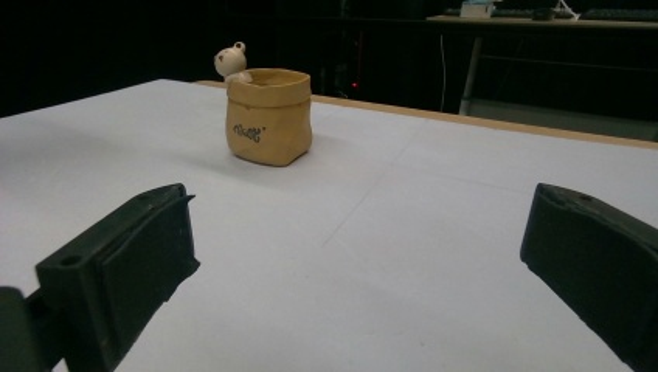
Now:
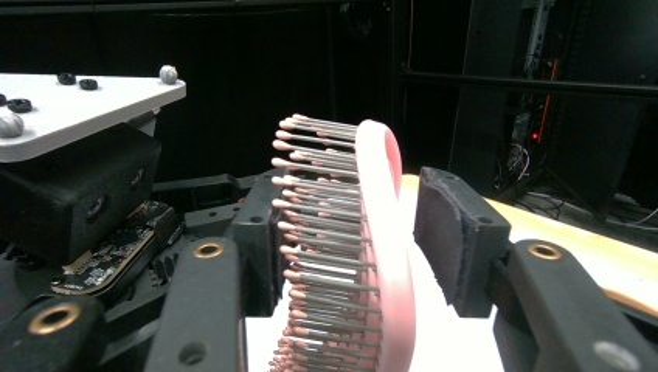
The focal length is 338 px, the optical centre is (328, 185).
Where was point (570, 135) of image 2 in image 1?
[377, 80]
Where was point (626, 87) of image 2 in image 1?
[389, 19]
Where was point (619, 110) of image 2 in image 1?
[403, 53]
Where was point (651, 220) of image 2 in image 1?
hidden
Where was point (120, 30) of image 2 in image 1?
out of view
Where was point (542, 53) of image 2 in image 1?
[351, 9]
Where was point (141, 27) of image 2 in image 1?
out of view
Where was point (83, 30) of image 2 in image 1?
out of view
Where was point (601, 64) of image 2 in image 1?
[390, 16]
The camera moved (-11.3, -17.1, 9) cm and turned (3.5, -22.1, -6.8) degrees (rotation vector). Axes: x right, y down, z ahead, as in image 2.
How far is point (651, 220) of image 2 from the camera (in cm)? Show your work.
Same point in image 1: hidden, so can't triangulate
Depth by eye ≈ 142.2 cm
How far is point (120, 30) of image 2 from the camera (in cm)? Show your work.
Same point in image 1: out of view, so can't triangulate
Depth by eye ≈ 87.6 cm
